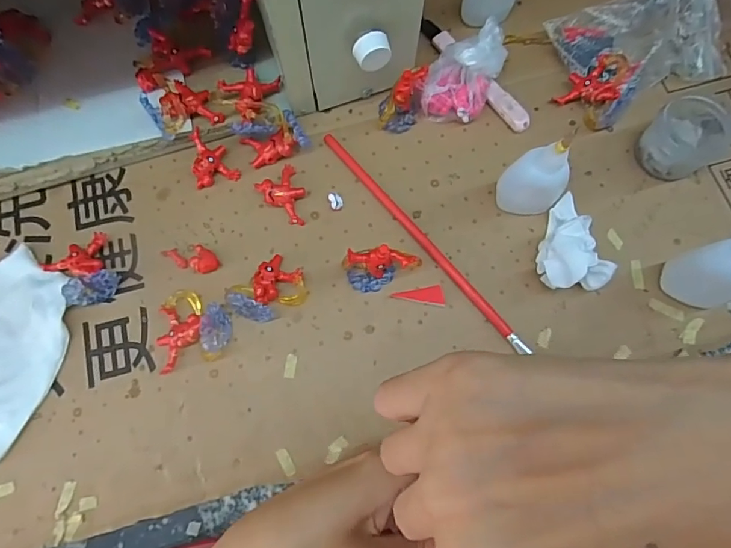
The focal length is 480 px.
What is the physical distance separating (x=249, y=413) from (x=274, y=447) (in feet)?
0.097

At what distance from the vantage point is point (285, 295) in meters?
0.361

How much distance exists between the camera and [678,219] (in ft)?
1.243

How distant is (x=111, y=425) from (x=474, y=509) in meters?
0.298

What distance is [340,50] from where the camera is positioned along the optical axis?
1.137 ft

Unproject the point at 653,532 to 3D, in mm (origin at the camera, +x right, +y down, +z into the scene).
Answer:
(71, 64, 122)

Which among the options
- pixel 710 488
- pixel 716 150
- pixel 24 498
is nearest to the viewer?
pixel 710 488

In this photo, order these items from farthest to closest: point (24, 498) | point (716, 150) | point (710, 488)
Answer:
point (716, 150) → point (24, 498) → point (710, 488)

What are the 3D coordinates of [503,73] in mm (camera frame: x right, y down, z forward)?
(123, -178, 422)

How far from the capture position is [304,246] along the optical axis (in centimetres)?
37.4

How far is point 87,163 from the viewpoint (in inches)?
14.73

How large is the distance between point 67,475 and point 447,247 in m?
0.316

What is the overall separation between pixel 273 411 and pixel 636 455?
0.260 metres

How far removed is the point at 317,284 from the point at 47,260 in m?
0.215

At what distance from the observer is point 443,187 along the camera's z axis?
0.387 m

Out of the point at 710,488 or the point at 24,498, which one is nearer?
the point at 710,488

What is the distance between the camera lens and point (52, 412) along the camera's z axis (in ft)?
1.118

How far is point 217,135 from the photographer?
0.387 meters

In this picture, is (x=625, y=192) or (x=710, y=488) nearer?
(x=710, y=488)

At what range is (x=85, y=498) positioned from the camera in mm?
329

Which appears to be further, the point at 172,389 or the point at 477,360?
the point at 172,389

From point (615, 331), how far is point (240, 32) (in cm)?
36.0

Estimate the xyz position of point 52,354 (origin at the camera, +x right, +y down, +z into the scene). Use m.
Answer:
(-0.228, 0.058, 0.346)
